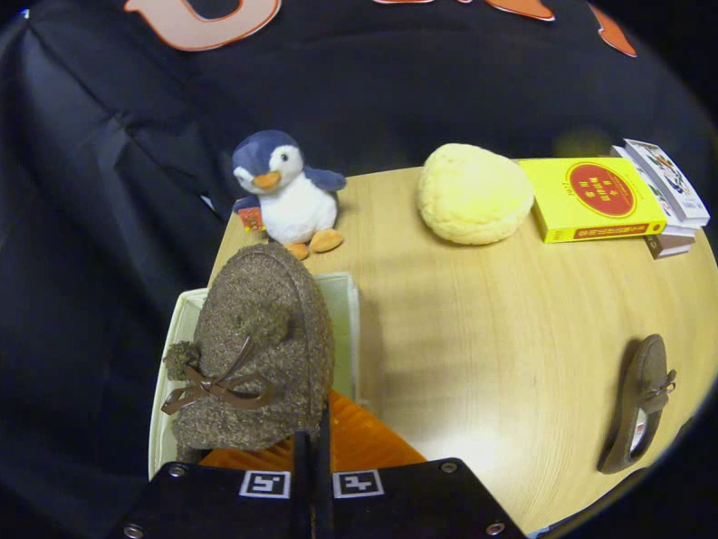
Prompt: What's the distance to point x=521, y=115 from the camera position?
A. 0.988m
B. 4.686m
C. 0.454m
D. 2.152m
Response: C

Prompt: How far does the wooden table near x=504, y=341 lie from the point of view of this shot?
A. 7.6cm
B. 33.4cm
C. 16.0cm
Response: B

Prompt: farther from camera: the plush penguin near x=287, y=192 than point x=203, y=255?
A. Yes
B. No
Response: B

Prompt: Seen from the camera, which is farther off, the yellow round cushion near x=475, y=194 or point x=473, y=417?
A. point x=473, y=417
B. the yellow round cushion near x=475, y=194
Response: B

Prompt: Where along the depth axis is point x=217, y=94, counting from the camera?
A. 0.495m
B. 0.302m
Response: A

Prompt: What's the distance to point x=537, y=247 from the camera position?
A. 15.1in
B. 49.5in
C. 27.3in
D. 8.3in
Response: A

